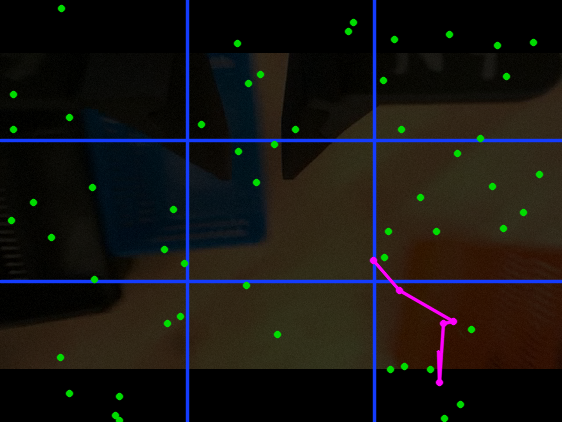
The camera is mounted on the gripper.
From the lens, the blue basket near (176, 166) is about 244 mm away.
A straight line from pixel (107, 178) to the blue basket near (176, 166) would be 55 mm long.
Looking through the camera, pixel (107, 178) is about 204 mm away.
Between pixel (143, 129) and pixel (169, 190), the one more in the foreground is pixel (143, 129).
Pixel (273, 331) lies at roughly 271 mm from the camera.
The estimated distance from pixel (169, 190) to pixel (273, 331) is 164 mm.
